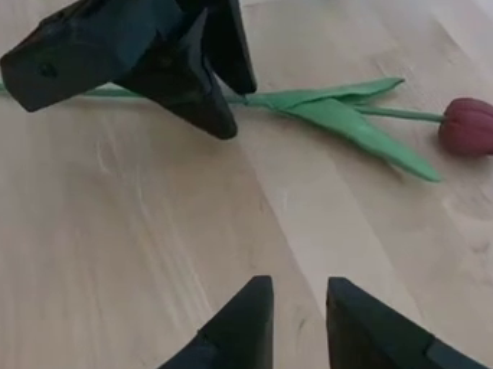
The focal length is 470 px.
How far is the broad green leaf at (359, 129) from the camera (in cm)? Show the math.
True size ≈ 7.9 cm
Edges: (304, 102), (428, 163)
Size in pixels = √((428 - 304)² + (163 - 102)²) = 138 px
Depth = focal length × true size / size in pixels = 470 × 7.9 / 138 = 26.9 cm
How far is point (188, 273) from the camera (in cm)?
21.9
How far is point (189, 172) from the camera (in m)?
0.25
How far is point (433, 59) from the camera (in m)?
0.33
